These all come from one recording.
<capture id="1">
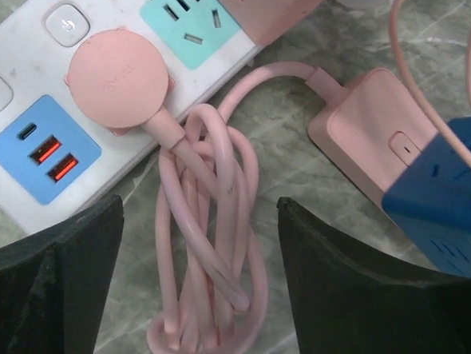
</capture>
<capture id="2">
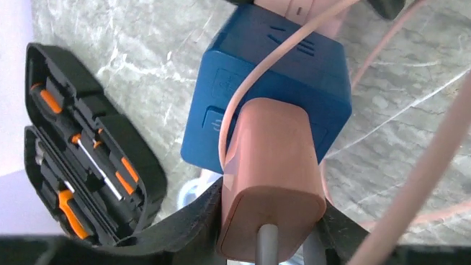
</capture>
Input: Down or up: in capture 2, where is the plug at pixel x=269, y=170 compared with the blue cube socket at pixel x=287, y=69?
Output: down
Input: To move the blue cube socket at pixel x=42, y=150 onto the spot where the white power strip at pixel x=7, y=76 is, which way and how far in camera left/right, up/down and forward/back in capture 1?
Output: left 0.5 in, up 1.2 in, back 0.1 in
